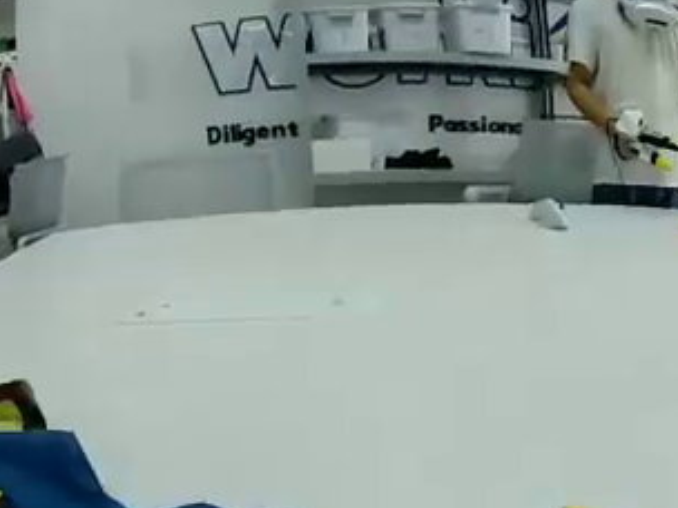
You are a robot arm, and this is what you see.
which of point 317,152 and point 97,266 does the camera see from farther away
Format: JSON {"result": "point 317,152"}
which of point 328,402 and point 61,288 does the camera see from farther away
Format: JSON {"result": "point 61,288"}
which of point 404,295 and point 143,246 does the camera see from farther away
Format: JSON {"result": "point 143,246"}
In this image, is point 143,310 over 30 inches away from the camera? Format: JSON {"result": false}
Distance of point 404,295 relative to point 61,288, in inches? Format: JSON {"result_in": 19.5}
